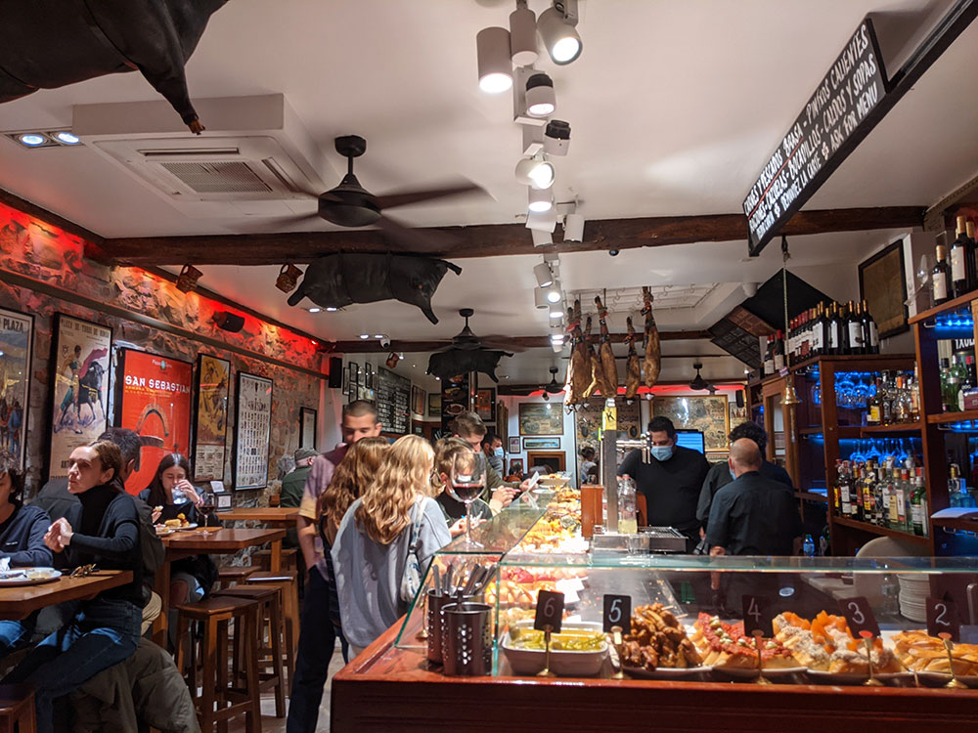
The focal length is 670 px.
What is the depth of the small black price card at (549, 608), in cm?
182.1
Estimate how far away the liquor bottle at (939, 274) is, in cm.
359.0
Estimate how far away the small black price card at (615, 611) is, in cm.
186.6
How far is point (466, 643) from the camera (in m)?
1.812
